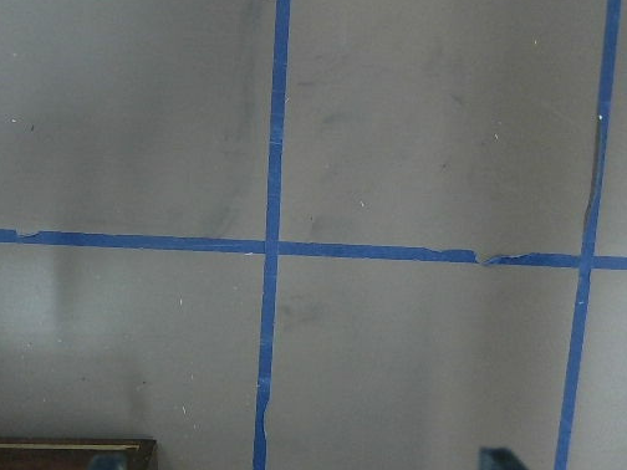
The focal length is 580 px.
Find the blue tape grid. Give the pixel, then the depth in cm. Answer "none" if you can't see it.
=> <276, 249>, 43.1 centimetres
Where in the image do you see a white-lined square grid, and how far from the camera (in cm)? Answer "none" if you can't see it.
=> none
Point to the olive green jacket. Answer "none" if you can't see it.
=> none
